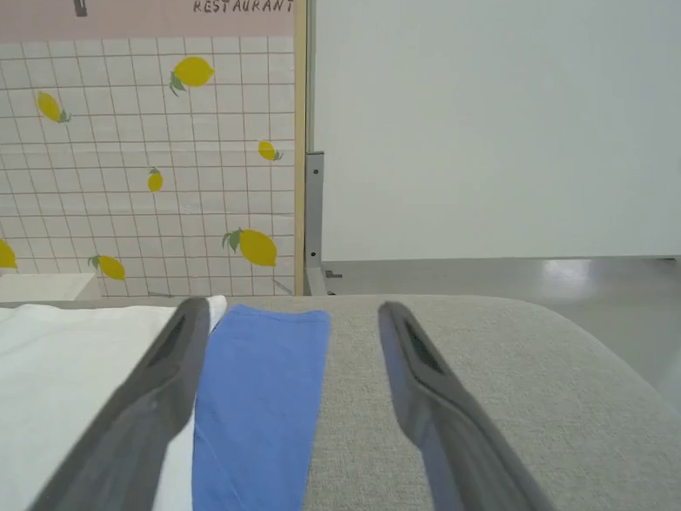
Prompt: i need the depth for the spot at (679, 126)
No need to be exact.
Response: 110 centimeters

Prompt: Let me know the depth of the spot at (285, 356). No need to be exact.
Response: 35 centimeters

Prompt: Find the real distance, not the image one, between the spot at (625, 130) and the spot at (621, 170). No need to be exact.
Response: 10 centimeters

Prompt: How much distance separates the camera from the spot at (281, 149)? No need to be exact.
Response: 84 centimeters

